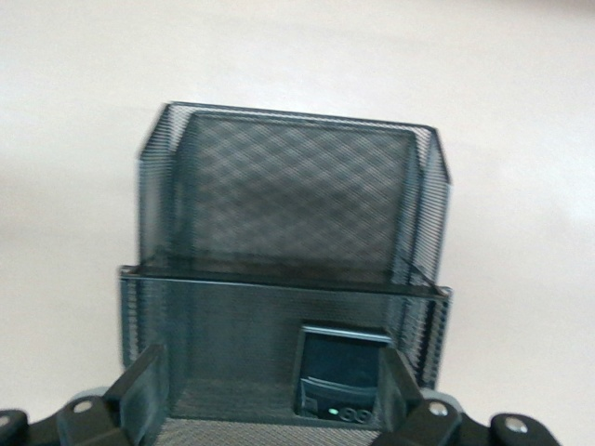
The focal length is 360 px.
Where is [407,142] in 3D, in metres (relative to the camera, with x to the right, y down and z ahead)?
(0.118, -0.090, 0.394)

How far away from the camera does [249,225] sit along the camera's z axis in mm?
409

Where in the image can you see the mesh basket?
[289, 195]

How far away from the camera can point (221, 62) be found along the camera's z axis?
379 millimetres

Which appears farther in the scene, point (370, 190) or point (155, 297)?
point (370, 190)

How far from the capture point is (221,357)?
43.8 cm

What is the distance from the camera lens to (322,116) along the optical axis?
1.256 ft

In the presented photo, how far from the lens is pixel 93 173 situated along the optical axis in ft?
1.304

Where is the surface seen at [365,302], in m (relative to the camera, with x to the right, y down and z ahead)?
(0.078, 0.093, 0.427)

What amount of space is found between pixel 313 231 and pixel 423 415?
31.4cm

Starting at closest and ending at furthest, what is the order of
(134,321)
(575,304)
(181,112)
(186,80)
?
(134,321) < (181,112) < (186,80) < (575,304)

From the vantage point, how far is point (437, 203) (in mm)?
302

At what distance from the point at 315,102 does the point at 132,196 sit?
229 mm

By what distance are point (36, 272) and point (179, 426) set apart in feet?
0.797

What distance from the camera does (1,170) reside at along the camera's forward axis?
39.5cm

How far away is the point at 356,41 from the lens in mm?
378

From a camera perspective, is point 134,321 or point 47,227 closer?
point 134,321

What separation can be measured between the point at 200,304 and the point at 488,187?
1.183 feet
